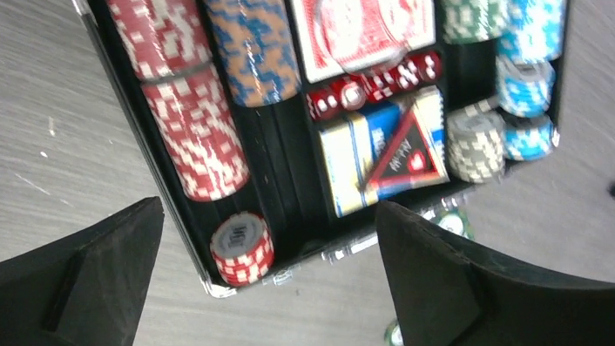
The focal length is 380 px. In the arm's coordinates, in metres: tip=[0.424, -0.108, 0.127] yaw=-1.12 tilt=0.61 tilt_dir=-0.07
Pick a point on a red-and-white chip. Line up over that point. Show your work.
Red-and-white chip: at (188, 104)
Where the gripper would land: (230, 156)
Offset right in the image ~ -0.021 m
Offset up in the image ~ 0.030 m
Image right, in the arm's axes = (cos(yaw), sin(yaw)) = (cos(-1.12), sin(-1.12)) = (0.436, -0.900)
Image up, in the arm's axes = (-sin(yaw), cos(yaw)) = (0.900, 0.436)
Move = offset right * image right + offset up * image up = -0.021 * (0.436, -0.900) + 0.030 * (0.900, 0.436) = (0.018, 0.032) m
Target = tip + move = (0.424, -0.108) + (0.018, 0.032) = (0.442, -0.076) m
Length of the move = sqrt(0.018**2 + 0.032**2) = 0.037 m
Lined up to begin with (within 0.02 m)? 0.037 >= 0.02, so no
